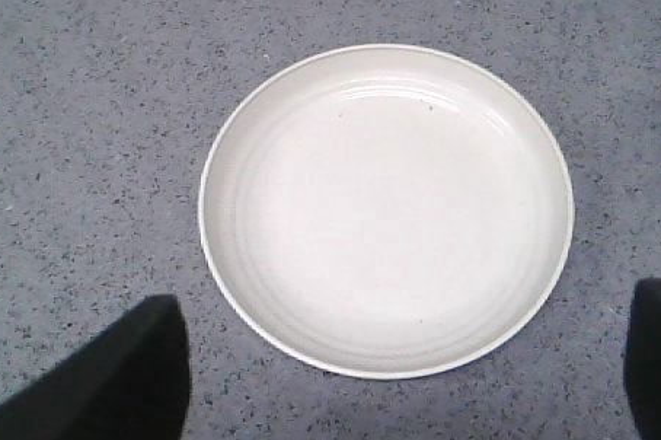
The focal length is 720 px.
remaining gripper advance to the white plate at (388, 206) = 0.259 metres
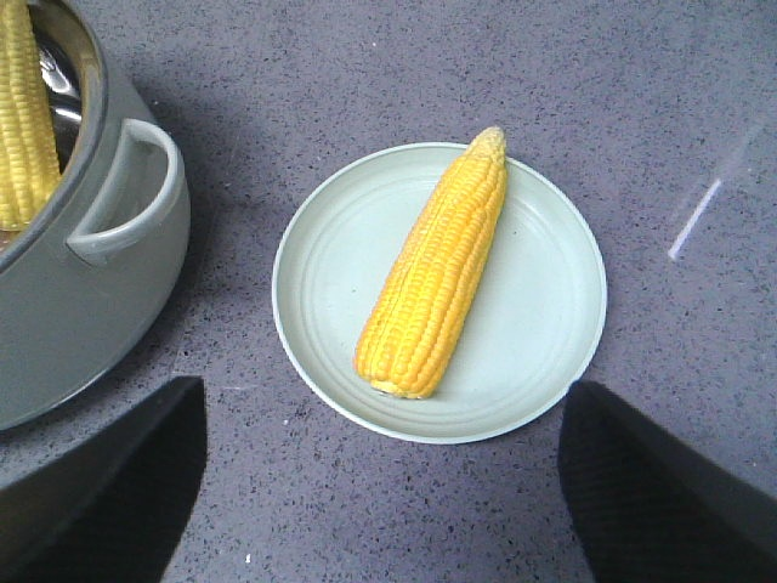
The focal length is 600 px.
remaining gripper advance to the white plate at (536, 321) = 0.226 metres
